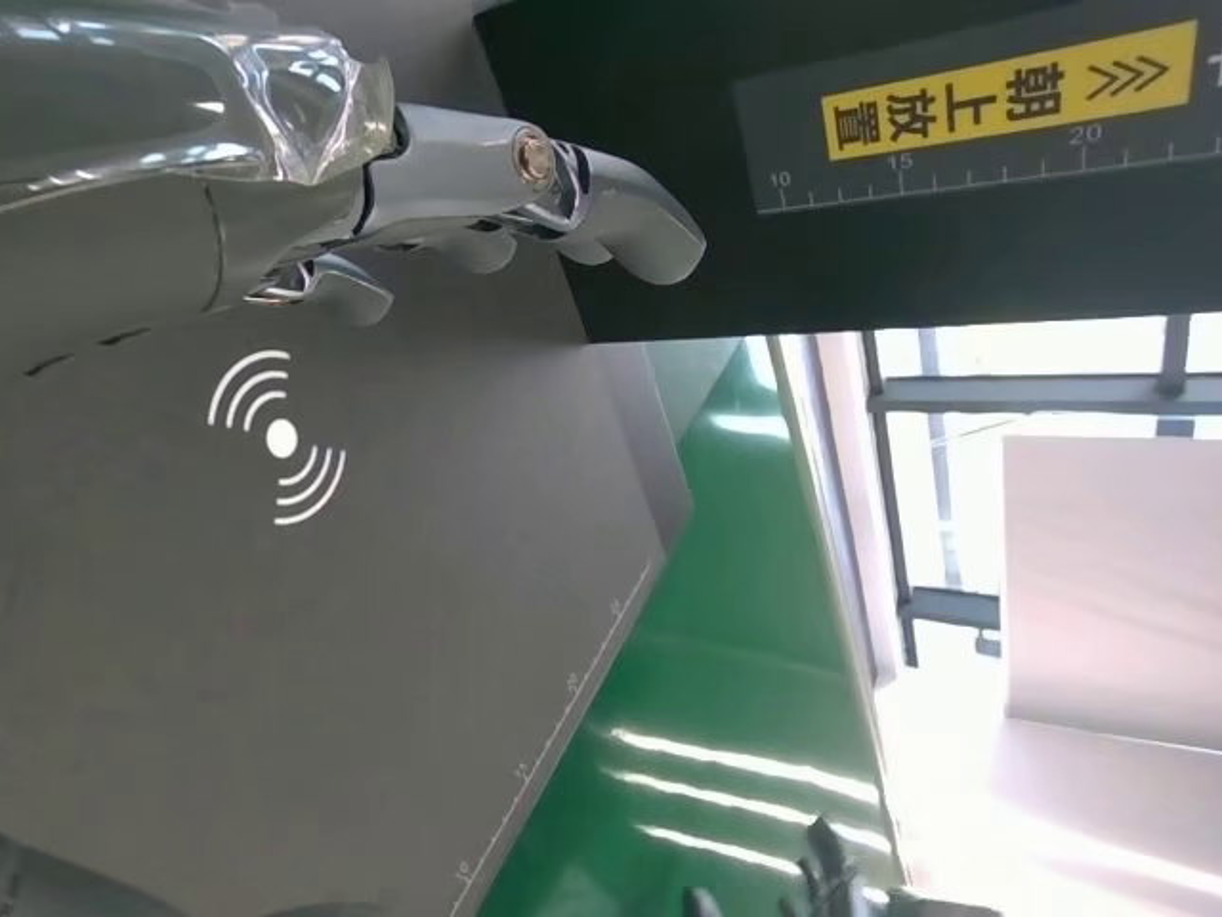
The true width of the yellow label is 20 millimetres.
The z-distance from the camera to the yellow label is 220 millimetres.
